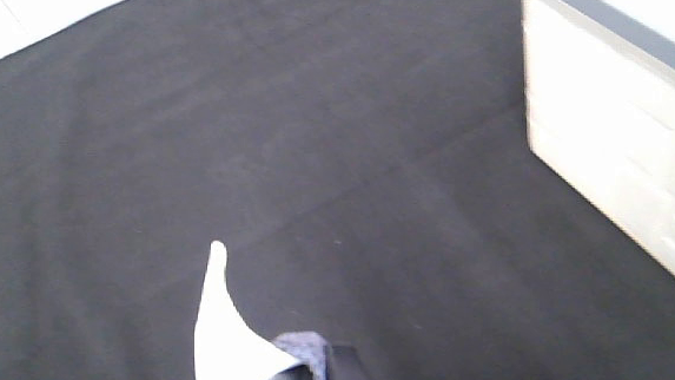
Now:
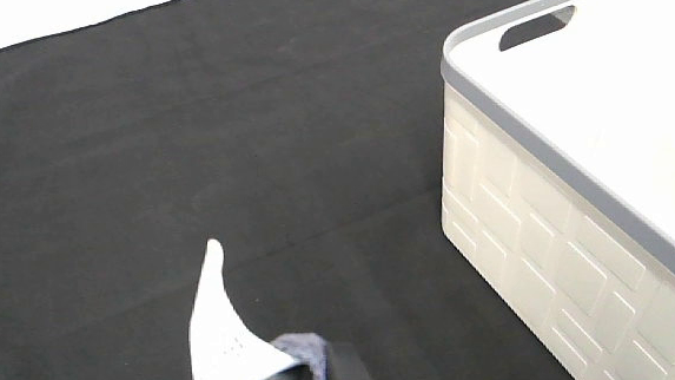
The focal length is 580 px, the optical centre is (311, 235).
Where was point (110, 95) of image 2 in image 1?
[172, 55]
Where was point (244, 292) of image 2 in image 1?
[323, 235]
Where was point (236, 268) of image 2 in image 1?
[313, 211]
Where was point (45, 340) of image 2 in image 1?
[139, 299]
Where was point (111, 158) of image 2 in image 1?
[180, 118]
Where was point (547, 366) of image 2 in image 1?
[661, 281]
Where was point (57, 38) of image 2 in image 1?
[117, 7]
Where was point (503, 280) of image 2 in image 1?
[604, 193]
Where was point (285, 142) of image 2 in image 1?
[351, 77]
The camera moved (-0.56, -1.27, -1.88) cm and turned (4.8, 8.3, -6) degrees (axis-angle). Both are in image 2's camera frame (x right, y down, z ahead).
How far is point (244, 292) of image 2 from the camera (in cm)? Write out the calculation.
Match in image 1: (323, 235)
Lens distortion: small
Corrected for the turn = (323, 235) rotated by (-4.8, -8.3, 6) degrees = (236, 281)
Parallax in y = 281 - 292 = -11 px
Pixels from centre = 281 - 235 = 46 px
Depth = (focal length * move down - pixels from centre * move ahead) / parallax = (580 * (-1.27) - 46 * (-1.88)) / (-11) = (-736.6 - (-86.48)) / (-11) = -650.12 / (-11) = 59.1 cm
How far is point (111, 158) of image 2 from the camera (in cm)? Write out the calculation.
Match in image 1: (180, 118)
Lens distortion: small
Corrected for the turn = (180, 118) rotated by (-4.8, -8.3, 6) degrees = (102, 146)
Parallax in y = 146 - 158 = -12 px
Pixels from centre = 146 - 235 = -89 px
Depth = (focal length * move down - pixels from centre * move ahead) / parallax = (580 * (-1.27) - (-89) * (-1.88)) / (-12) = (-736.6 - 167.32) / (-12) = -903.92 / (-12) = 75.3 cm
